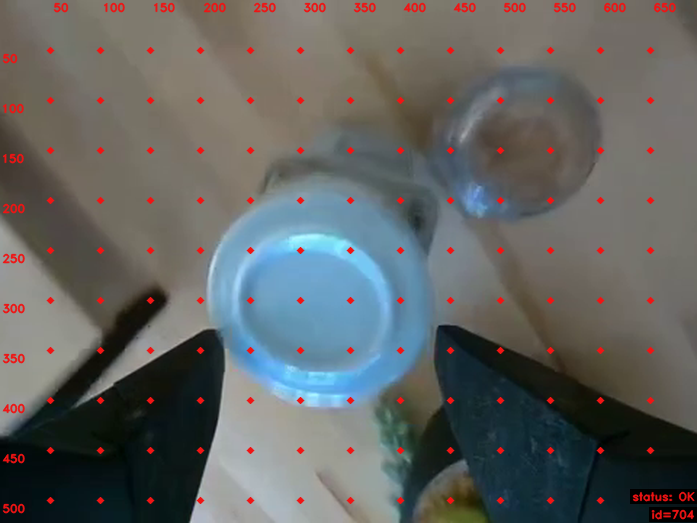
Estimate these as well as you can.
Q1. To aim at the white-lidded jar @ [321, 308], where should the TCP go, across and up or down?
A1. 0.4 cm left, then 1.4 cm up

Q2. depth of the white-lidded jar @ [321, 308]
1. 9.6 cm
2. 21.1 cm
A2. 1.

